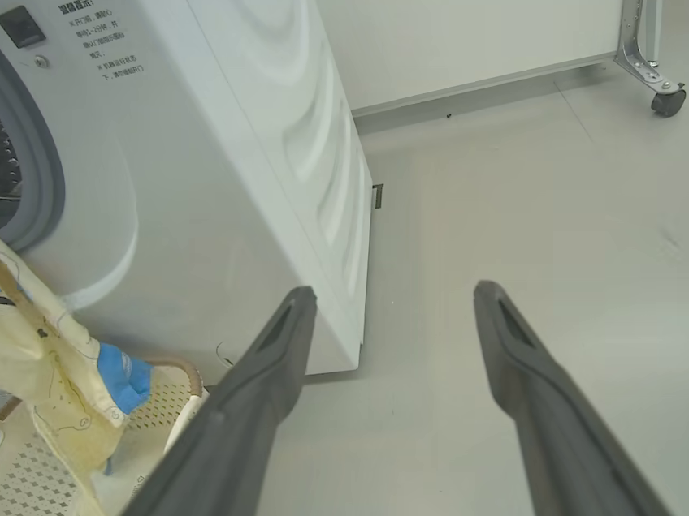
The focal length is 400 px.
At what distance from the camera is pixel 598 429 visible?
0.07 meters

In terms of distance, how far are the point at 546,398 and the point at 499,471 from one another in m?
0.42

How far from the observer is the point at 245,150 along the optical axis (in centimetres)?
32.7

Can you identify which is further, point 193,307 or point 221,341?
point 221,341

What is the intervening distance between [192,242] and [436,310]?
35.4 centimetres

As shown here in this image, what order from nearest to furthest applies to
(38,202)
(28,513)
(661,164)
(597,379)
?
(38,202) → (597,379) → (28,513) → (661,164)

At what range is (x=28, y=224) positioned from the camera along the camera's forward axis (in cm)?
40.1

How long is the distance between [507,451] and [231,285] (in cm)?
34.4

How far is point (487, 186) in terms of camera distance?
2.393 ft

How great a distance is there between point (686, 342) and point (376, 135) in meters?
0.76

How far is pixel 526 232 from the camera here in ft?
2.06

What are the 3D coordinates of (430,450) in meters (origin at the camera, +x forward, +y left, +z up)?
(0.461, -0.098, -0.223)

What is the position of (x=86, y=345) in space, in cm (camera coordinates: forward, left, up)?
(44.6, 26.3, -9.0)

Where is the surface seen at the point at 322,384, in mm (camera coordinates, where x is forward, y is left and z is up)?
(569, 30, -174)

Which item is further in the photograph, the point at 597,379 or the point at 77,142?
the point at 597,379

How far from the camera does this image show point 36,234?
1.345 feet

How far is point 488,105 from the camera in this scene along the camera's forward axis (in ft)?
3.01

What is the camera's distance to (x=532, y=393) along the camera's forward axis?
7.8 cm

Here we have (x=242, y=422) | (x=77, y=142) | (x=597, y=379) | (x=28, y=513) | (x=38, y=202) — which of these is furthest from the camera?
(x=28, y=513)

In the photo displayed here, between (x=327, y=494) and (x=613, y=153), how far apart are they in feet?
2.38

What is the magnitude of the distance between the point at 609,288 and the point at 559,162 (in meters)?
0.30

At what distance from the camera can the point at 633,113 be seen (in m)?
0.74

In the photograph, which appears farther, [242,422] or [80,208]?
[80,208]
